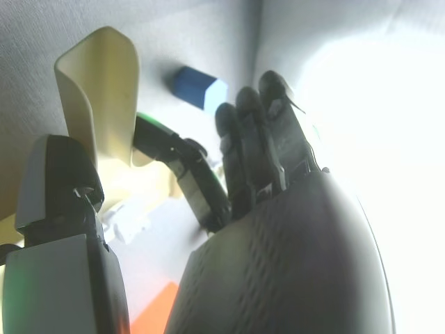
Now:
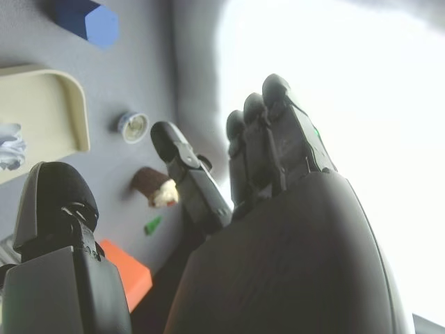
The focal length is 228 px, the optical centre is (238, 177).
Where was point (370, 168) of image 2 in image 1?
out of view
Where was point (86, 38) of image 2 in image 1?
[202, 108]
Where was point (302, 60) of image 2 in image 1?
[392, 111]
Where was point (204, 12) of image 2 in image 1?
[286, 69]
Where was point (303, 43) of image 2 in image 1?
[396, 96]
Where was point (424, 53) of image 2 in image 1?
out of view
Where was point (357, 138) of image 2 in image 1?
out of view
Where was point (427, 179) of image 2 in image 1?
out of view
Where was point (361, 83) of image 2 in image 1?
out of view
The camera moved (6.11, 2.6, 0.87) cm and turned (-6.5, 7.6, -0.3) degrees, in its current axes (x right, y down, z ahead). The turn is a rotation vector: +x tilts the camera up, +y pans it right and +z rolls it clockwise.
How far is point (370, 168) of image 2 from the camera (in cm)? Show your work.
In image 1: out of view, so can't triangulate
Depth by eye ~ 29.5 cm
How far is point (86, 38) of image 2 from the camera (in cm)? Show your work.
In image 1: (202, 108)
Lens distortion: small
Corrected for the turn = (202, 108) rotated by (6.5, -7.6, 0.3) degrees = (168, 76)
Shift in x = 168 - 86 = 82 px
Pixels from centre = 168 - 238 = -70 px
Depth = (focal length * move right - pixels from centre * move ahead) / shift = (228 * 6.11 - (-70) * 0.87) / 82 = (1393.08 - (-60.9)) / 82 = 1453.98 / 82 = 17.7 cm
